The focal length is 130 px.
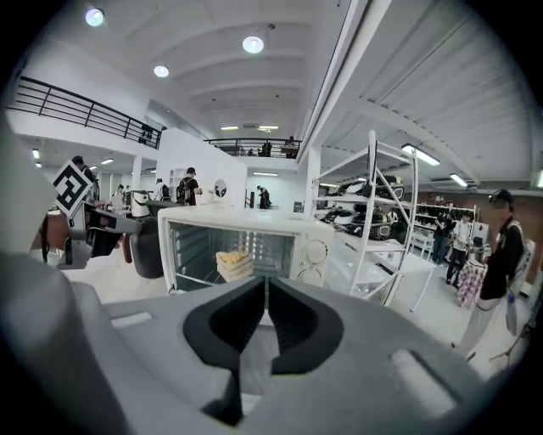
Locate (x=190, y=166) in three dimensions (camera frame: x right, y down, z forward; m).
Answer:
(-2.655, -1.644, 3.782)

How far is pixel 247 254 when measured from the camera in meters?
0.345

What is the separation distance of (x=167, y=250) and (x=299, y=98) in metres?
6.841

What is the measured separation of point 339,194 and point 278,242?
154.9cm

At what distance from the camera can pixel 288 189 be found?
5778 mm

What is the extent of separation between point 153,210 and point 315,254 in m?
1.236

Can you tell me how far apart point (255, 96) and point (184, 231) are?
269.07 inches

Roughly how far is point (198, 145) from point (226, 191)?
1.891 metres

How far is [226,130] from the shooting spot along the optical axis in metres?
7.238

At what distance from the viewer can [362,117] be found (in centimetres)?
157.1

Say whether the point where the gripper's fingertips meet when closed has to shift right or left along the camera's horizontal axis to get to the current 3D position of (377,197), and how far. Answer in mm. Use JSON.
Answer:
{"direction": "right", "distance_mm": 898}

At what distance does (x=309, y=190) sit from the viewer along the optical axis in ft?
9.213

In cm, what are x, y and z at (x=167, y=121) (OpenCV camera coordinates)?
(-523.2, -482.3, 466.5)

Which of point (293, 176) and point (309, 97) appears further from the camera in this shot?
point (293, 176)

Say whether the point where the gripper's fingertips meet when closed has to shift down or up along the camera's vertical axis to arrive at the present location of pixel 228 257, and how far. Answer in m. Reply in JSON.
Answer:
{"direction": "down", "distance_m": 0.054}

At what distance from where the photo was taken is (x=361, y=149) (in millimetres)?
2774

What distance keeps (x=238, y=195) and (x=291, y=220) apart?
12.398ft

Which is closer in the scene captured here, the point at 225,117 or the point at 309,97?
the point at 309,97

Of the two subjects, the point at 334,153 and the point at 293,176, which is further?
the point at 293,176

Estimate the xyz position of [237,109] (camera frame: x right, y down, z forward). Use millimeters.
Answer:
(-1613, -5418, 5402)

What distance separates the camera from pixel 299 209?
580.2 centimetres

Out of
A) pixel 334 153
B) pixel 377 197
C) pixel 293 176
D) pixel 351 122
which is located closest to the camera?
pixel 377 197

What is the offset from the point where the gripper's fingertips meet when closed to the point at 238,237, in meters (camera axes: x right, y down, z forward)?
(-0.116, 0.037, 0.397)

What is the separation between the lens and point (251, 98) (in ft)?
15.269

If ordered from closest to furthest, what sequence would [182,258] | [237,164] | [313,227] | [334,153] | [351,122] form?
[313,227]
[182,258]
[351,122]
[334,153]
[237,164]

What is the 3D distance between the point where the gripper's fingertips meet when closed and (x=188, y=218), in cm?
22.6

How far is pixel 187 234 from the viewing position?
1.182 feet
